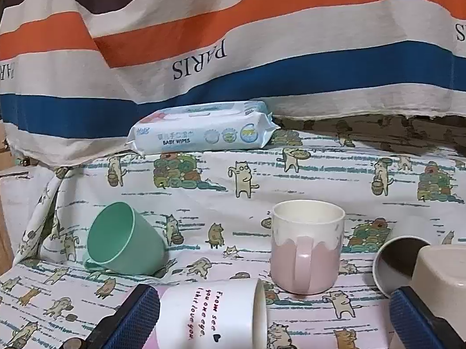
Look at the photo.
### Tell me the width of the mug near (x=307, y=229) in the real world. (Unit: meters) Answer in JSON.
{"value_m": 0.075}

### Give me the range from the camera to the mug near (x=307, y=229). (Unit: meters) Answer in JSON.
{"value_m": 0.271}

